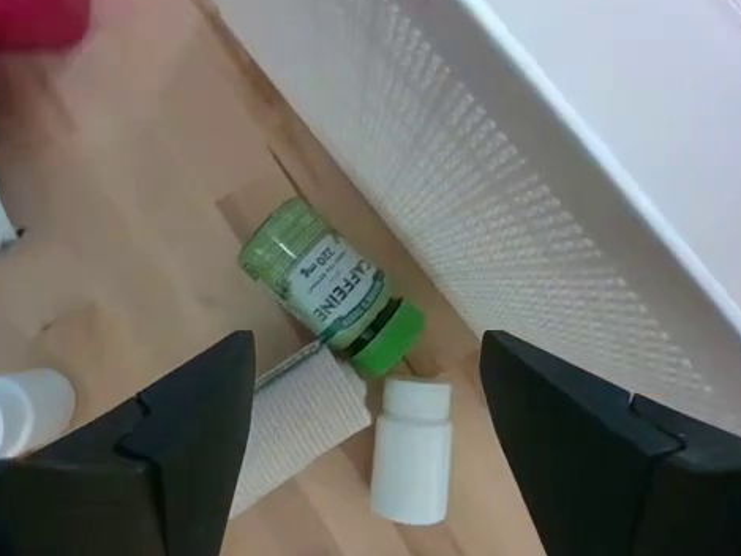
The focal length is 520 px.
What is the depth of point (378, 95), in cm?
17.0
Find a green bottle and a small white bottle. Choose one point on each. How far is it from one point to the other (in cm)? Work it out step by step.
Green bottle: at (327, 289), depth ~ 25.6 cm
Small white bottle: at (406, 447), depth ~ 26.9 cm
Offset in the image plane ~ 9.2 cm
Depth offset = 26.9 - 25.6 = 1.3 cm
Total distance = sqrt(offset in the image plane**2 + depth offset**2) = sqrt(9.2**2 + 1.3**2) = 9.3 cm
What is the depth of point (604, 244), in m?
0.11
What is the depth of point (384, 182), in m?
0.24
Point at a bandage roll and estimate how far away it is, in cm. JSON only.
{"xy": [300, 424], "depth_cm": 26.2}
